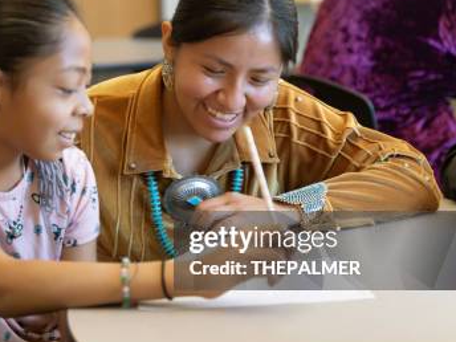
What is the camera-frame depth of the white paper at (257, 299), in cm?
102.0
